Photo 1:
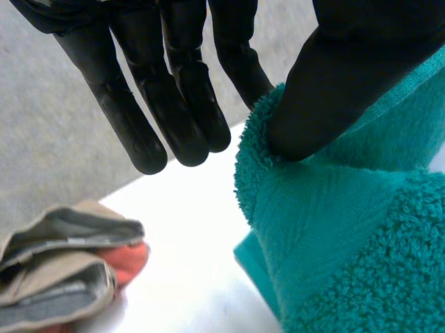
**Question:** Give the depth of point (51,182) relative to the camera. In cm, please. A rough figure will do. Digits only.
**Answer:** 64

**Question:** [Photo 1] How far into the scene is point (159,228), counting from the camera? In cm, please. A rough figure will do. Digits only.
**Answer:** 46

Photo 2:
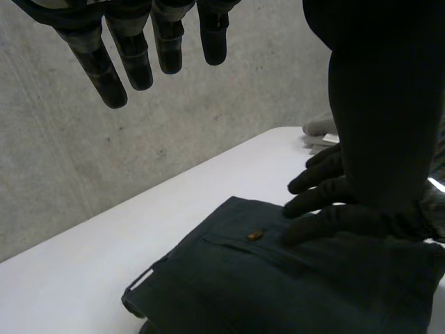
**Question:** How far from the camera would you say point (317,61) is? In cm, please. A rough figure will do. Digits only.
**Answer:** 108

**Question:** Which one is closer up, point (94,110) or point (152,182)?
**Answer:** point (94,110)

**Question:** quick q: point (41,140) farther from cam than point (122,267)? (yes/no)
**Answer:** yes

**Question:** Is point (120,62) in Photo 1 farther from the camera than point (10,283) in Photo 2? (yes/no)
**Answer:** yes

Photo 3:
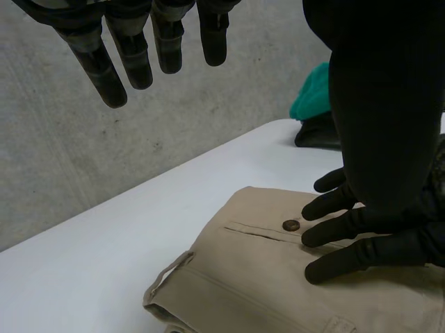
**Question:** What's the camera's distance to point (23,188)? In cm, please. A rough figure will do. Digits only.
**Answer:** 56

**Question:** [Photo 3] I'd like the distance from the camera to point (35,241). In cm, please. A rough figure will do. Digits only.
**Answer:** 55

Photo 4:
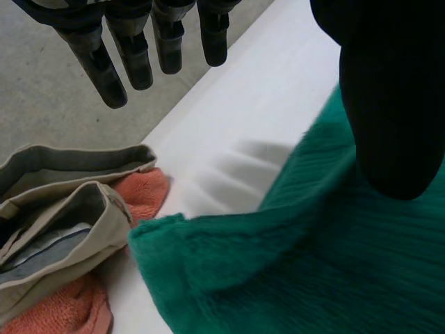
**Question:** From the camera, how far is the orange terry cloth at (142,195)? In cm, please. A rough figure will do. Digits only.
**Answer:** 28

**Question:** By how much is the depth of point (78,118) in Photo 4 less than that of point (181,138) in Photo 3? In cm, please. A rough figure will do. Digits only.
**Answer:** 18

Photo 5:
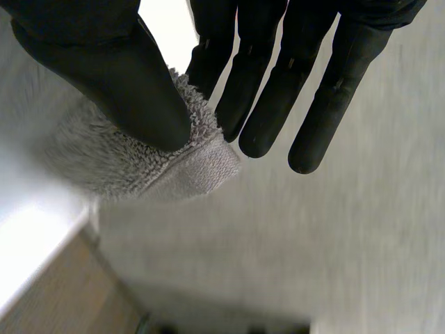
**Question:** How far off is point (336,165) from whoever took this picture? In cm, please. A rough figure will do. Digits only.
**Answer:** 67

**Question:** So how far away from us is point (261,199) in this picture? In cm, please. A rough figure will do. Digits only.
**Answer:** 78

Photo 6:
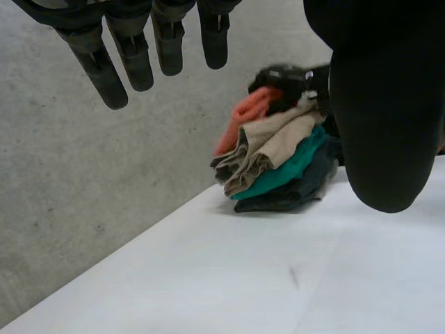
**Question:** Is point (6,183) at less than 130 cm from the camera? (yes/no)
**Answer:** yes

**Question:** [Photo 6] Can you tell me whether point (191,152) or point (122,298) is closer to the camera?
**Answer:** point (122,298)

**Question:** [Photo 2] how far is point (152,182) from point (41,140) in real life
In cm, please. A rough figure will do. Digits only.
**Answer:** 26

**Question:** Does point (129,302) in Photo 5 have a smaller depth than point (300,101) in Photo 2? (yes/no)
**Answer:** no

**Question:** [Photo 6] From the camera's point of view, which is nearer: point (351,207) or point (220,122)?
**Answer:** point (351,207)

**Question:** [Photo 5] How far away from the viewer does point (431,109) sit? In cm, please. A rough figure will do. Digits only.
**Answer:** 56

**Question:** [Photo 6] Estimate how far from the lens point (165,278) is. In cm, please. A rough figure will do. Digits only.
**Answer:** 48

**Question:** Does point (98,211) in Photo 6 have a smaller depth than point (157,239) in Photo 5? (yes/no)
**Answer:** yes

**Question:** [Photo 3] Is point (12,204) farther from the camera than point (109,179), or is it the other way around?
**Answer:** point (109,179)

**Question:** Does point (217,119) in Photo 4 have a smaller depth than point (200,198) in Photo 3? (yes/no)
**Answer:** yes

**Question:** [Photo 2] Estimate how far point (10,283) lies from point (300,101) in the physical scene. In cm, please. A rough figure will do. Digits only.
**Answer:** 99

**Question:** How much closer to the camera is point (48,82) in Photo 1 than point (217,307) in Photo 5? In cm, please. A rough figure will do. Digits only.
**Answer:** 54

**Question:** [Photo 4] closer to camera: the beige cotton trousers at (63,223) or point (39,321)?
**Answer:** point (39,321)

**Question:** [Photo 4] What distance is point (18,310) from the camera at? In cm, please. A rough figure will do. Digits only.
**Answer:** 21

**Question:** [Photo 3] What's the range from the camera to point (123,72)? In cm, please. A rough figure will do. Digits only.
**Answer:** 64

